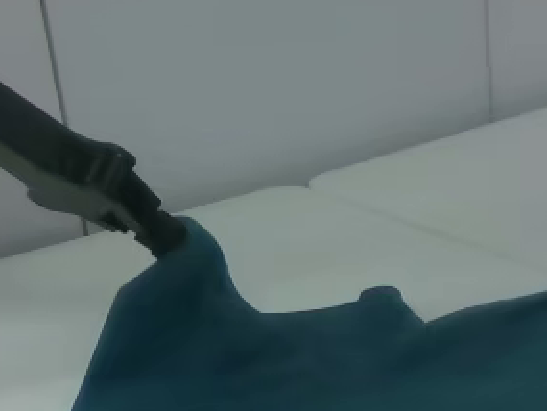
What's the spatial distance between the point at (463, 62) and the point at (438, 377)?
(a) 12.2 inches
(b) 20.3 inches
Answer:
(b) 20.3 inches
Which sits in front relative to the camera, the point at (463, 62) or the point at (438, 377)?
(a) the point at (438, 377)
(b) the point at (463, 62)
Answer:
(a) the point at (438, 377)
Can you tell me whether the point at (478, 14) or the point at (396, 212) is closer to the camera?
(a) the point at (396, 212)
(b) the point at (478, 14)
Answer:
(a) the point at (396, 212)
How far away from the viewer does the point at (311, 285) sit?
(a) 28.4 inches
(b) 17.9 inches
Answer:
(a) 28.4 inches
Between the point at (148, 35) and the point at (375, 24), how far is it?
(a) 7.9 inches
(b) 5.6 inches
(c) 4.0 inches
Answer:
(a) 7.9 inches
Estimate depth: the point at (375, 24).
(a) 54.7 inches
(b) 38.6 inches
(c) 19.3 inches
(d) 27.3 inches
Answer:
(b) 38.6 inches
